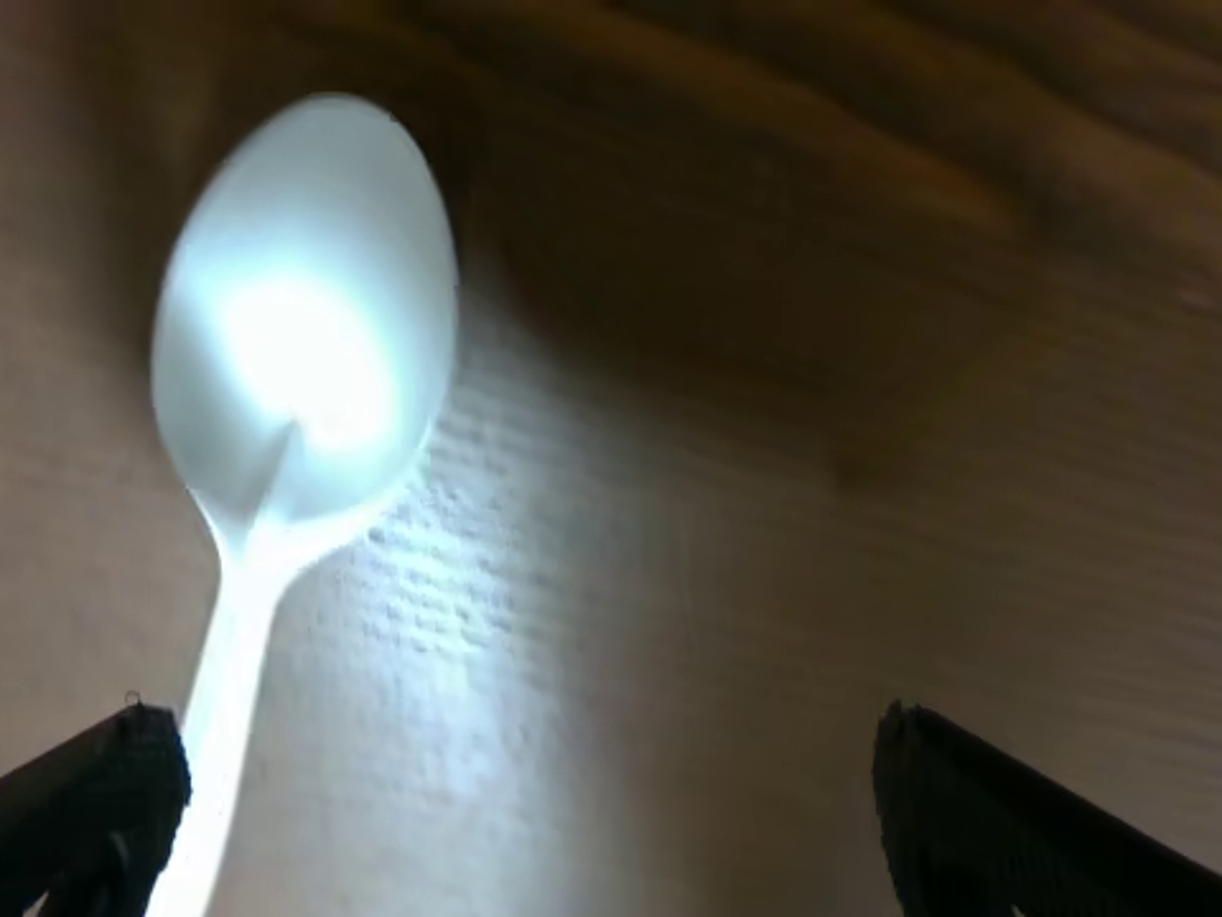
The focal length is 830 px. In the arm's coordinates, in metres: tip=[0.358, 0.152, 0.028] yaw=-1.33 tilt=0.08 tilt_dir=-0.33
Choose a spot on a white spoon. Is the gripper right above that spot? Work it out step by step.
White spoon: at (304, 322)
Where the gripper would land: (503, 572)
Gap right in the picture: about -0.024 m
Gap up in the picture: about 0.043 m
Picture right, in the arm's axes = (cos(yaw), sin(yaw)) = (cos(-1.33), sin(-1.33)) = (0.238, -0.971)
Picture up, in the arm's axes = (-sin(yaw), cos(yaw)) = (0.971, 0.238)
Move = gap right * picture right + gap up * picture up = -0.024 * (0.238, -0.971) + 0.043 * (0.971, 0.238) = (0.036, 0.034) m
New position = tip + move = (0.358, 0.152) + (0.036, 0.034) = (0.394, 0.186) m
Length of the move = sqrt(0.036^2 + 0.034^2) = 0.050 m
Lined up (within 0.02 m)? 0.050 >= 0.02, so no
